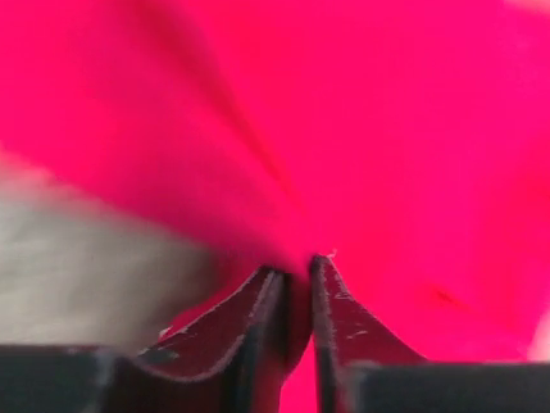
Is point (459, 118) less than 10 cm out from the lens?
no
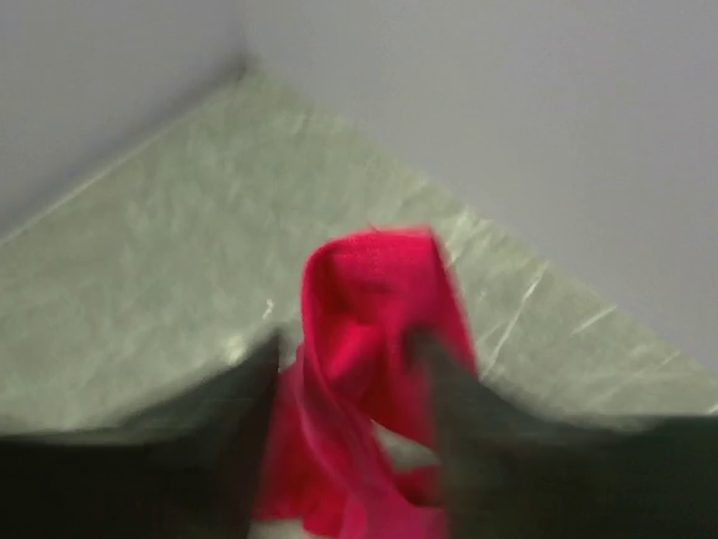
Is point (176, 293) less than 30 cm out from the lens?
no
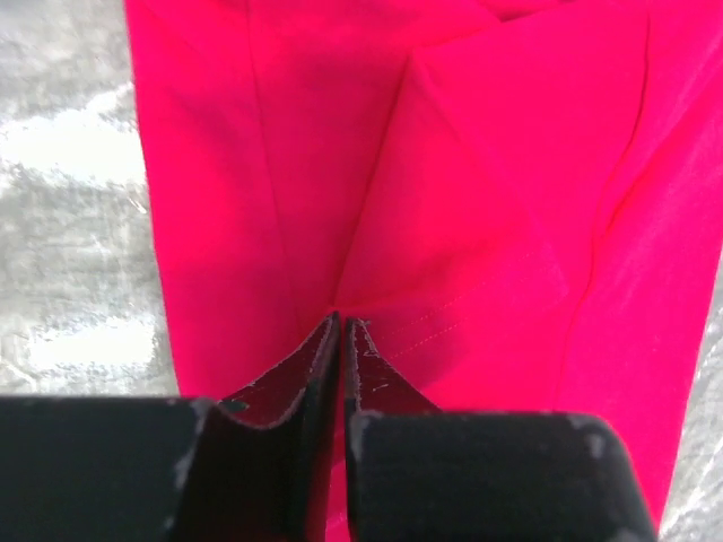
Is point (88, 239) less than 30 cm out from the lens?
yes
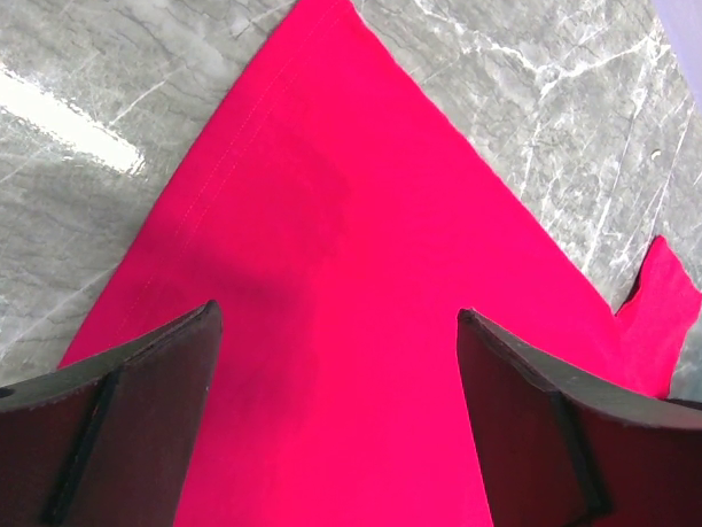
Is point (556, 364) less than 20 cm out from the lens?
yes
